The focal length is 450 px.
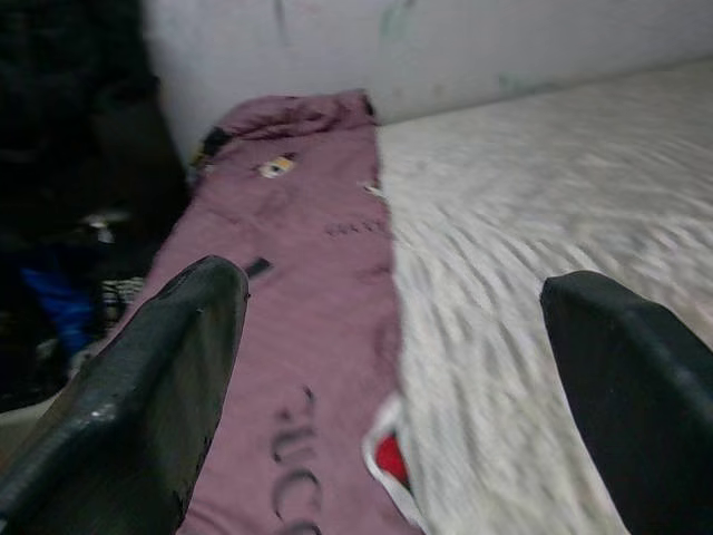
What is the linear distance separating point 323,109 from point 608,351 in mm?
1232

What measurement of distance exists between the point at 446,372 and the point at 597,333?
0.421 m

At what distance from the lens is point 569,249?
0.626 metres

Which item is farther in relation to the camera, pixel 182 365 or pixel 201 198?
pixel 201 198

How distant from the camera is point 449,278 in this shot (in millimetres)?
627

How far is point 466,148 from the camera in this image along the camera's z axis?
102.9cm

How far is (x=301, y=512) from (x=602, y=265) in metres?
0.465

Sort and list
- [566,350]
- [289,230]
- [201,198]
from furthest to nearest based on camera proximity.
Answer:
[201,198], [289,230], [566,350]

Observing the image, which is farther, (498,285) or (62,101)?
(62,101)

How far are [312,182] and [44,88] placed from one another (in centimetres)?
54.1

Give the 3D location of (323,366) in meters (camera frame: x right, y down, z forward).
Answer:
(-0.034, 0.112, 0.493)

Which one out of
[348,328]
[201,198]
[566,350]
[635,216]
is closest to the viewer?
[566,350]

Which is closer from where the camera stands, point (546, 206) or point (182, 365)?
point (182, 365)

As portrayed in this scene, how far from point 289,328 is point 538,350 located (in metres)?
0.294

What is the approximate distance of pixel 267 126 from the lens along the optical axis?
1.257 meters

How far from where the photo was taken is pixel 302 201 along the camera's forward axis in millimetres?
893

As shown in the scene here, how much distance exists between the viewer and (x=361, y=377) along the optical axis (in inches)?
18.23

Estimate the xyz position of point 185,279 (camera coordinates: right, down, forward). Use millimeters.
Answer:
(-31, 3, 83)

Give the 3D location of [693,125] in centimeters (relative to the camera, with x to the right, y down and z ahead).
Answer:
(67.3, -27.3, 90.2)

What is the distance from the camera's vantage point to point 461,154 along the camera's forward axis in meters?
1.008

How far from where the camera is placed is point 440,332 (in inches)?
21.15

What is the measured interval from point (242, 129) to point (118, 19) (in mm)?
393

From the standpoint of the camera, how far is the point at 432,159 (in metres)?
1.016
